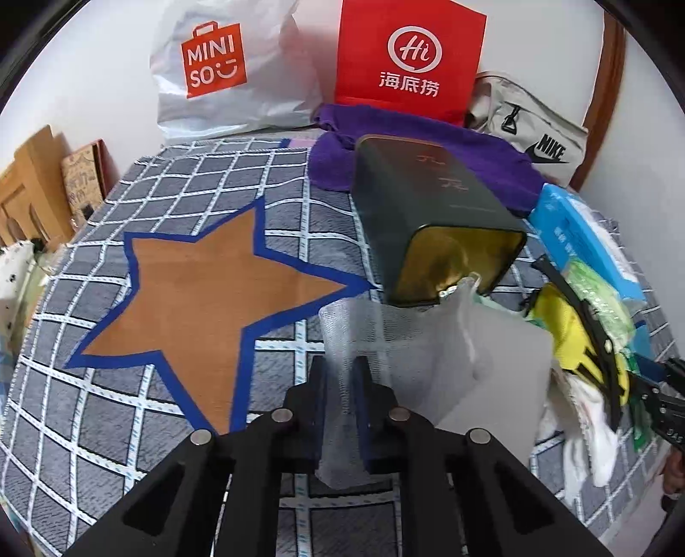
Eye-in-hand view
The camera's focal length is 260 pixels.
What's the z-distance of point (189, 456) from the camera, in metres? Answer in JSON.
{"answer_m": 0.054}
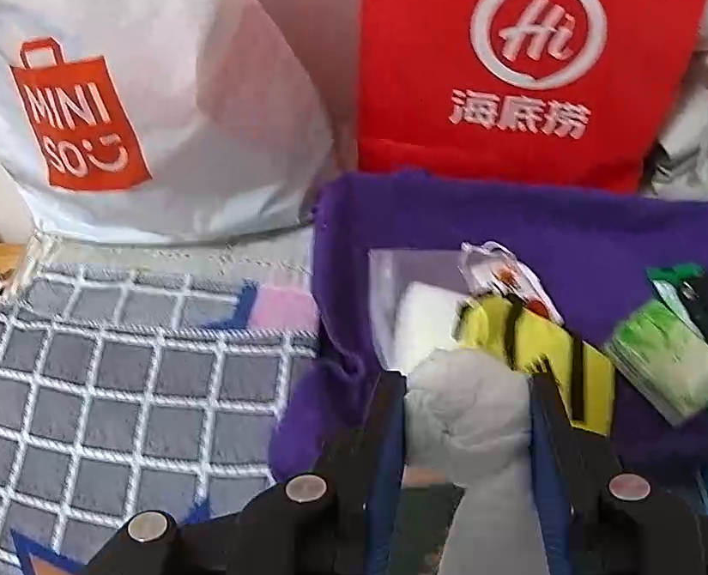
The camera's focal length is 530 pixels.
What's the z-distance of point (314, 55) from the camera, in metres? Answer in JSON.
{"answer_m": 0.428}
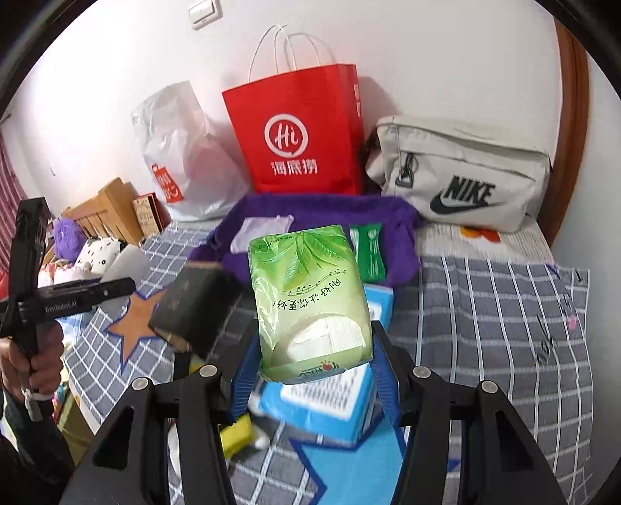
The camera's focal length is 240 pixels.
What's the z-distance of point (275, 127) from the camera, in metres? Answer in JSON.
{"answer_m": 0.373}
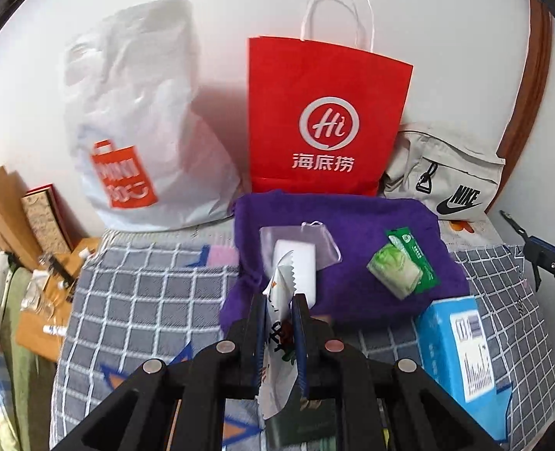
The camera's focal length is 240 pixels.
What's the z-distance of point (158, 143) from the camera, in metres? Answer in JSON.
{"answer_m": 0.223}
